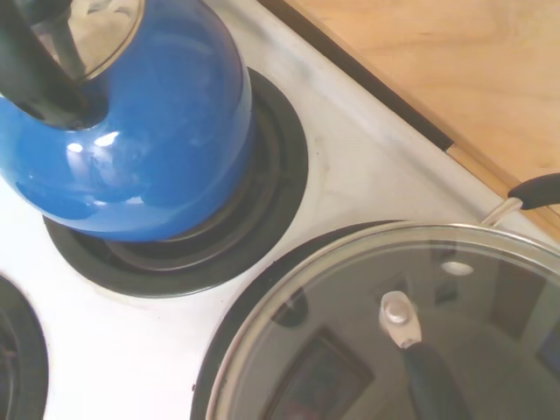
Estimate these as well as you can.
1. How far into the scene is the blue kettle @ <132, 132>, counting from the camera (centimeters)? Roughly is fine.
~24 centimeters
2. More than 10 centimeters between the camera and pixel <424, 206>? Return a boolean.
true
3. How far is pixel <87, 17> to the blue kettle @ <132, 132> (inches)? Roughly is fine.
~2 inches
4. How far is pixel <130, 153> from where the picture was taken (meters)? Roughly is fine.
~0.25 meters
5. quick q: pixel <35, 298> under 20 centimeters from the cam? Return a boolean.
false
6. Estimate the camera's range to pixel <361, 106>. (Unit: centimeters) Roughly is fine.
~36 centimeters
